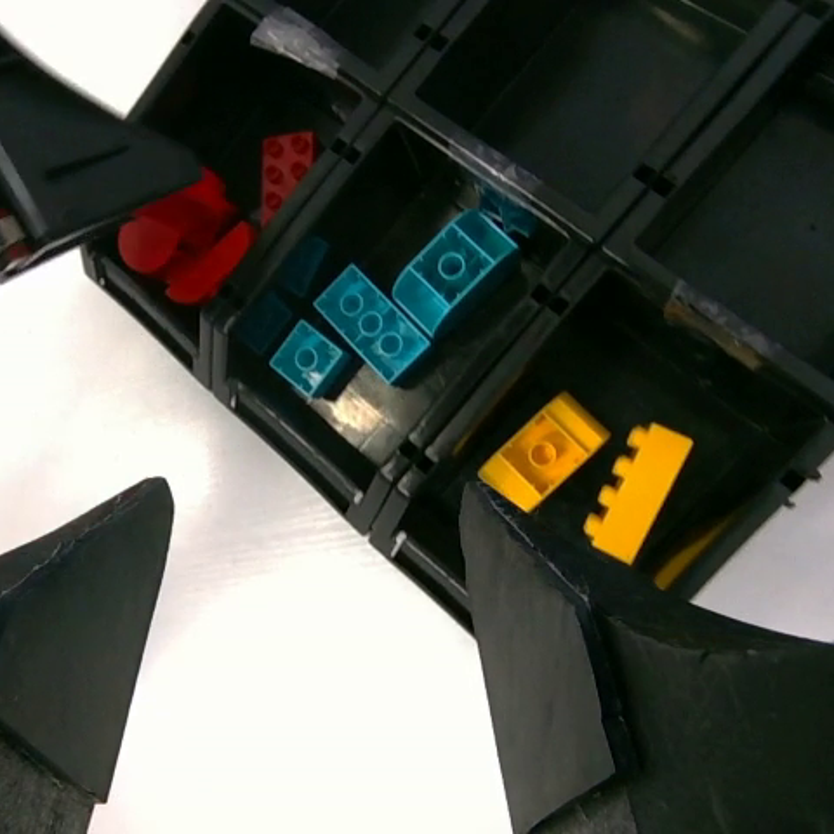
* **the red lego brick at [285, 155] L-R distance from jaws:** 0.026m to the left.
* **the red lego brick at [285, 155] depth (from camera):** 0.392m.
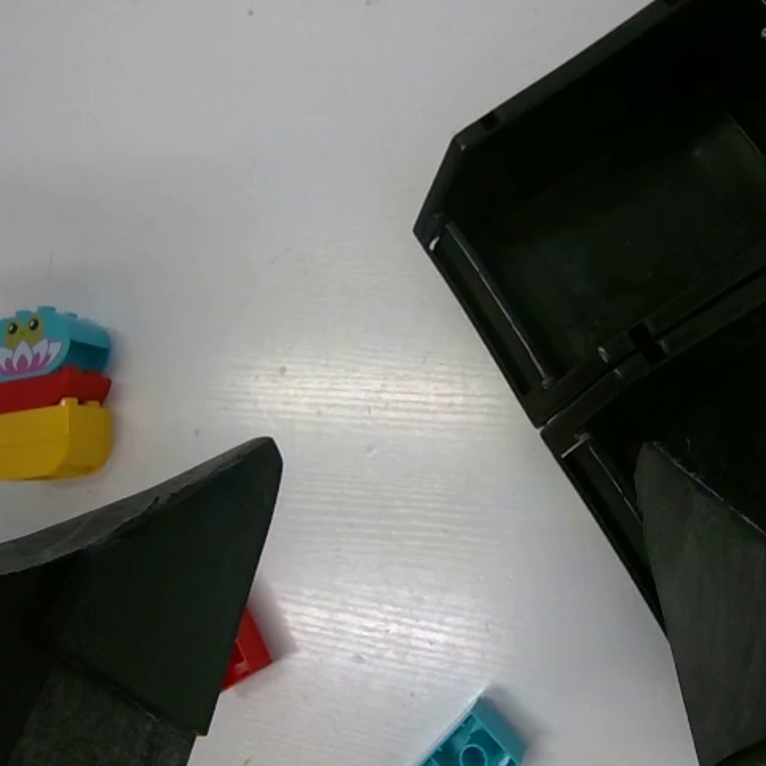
* **the yellow lego brick at [61, 439] L-R distance from jaws:** 0.225m to the left.
* **the yellow lego brick at [61, 439] depth (from camera):** 0.342m.
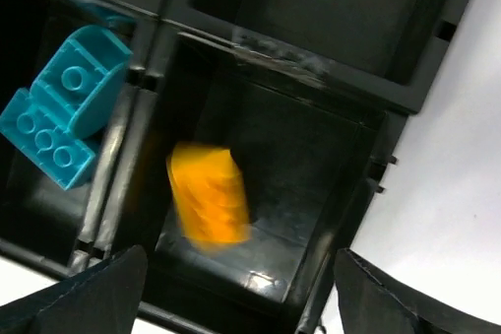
* **the black divided tray at [301, 73] L-R distance from jaws:** 0.026m to the right.
* **the black divided tray at [301, 73] depth (from camera):** 0.165m.
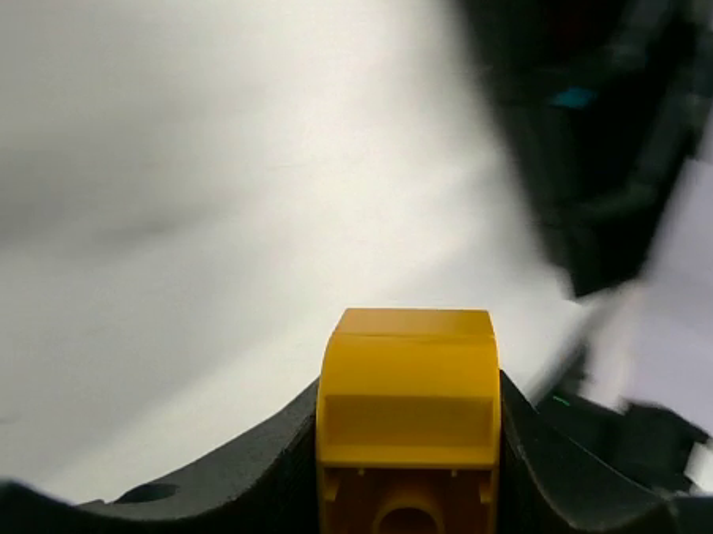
* **the yellow lego brick at [408, 414] depth (from camera):** 0.106m.
